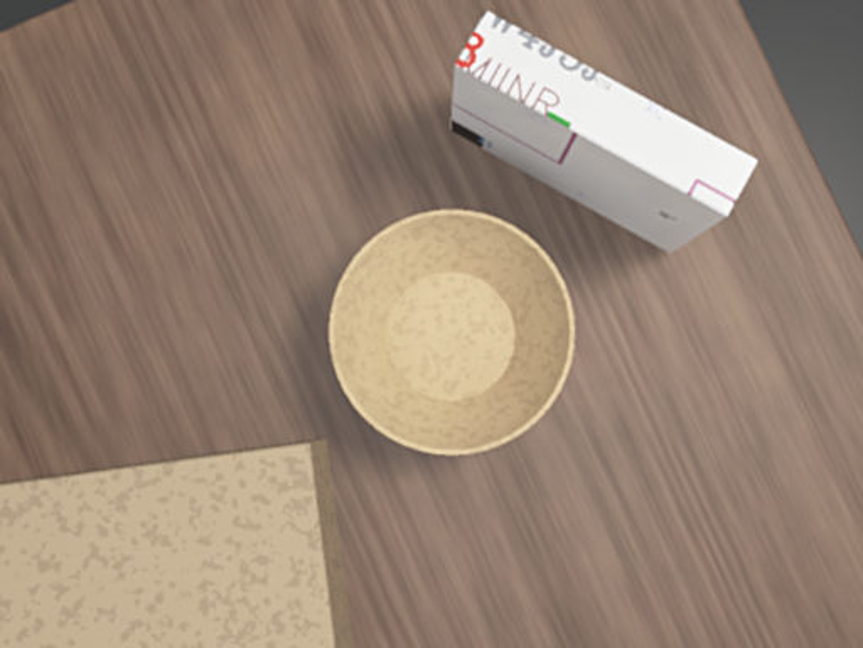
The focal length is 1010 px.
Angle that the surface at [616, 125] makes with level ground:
0 deg
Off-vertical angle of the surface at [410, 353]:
90 deg
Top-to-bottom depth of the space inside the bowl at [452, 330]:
2.7 cm
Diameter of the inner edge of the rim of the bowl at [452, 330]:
9.2 cm
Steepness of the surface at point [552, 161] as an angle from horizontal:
90 deg
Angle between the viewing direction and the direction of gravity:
5 deg
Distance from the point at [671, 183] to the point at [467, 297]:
10.6 cm
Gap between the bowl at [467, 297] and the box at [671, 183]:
3.0 cm
